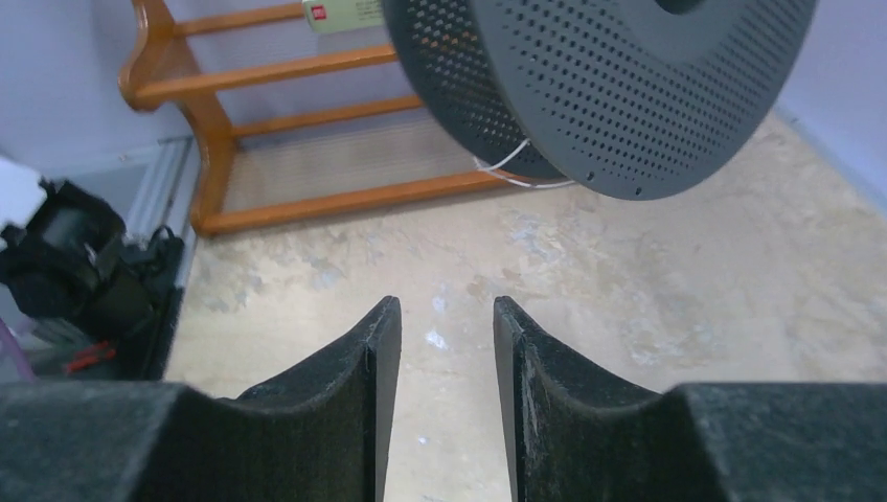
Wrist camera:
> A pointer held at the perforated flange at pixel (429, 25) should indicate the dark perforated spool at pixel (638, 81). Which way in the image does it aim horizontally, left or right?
right
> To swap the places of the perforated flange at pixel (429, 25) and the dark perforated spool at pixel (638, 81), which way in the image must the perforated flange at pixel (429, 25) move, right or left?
right
